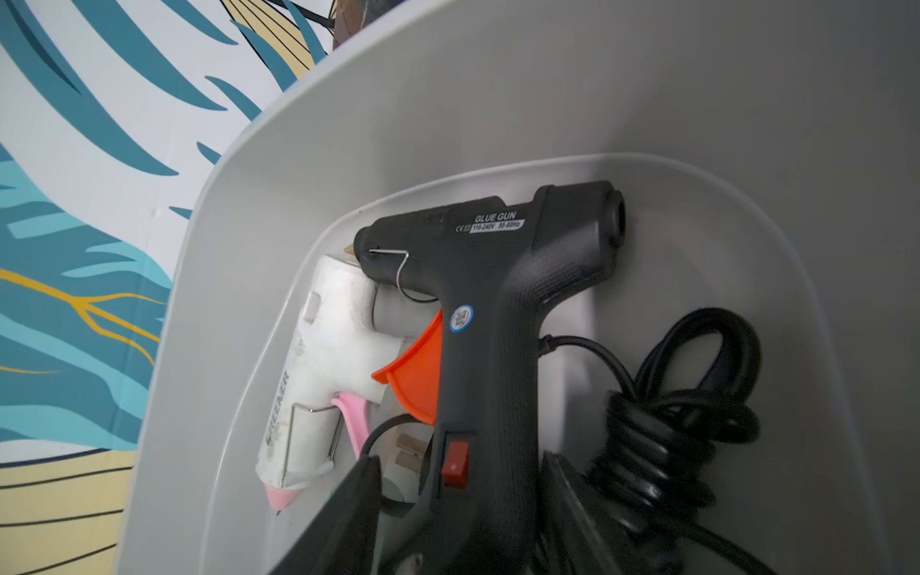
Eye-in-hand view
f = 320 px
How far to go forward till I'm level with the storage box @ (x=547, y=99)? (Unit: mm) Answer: 69 mm
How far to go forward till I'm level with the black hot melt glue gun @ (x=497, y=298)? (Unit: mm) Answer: 35 mm
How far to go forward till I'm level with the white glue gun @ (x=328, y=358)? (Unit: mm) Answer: 88 mm
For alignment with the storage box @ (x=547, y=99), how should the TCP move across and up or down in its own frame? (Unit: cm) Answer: right: 3.2 cm and up: 9.1 cm
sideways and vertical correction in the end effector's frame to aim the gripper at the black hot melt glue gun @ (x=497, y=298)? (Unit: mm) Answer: right: 13 mm and up: 34 mm
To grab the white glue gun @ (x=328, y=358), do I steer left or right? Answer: left
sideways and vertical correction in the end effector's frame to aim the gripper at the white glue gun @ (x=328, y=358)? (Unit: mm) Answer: left: 76 mm and down: 33 mm
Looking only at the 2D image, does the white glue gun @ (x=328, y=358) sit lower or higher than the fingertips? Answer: higher
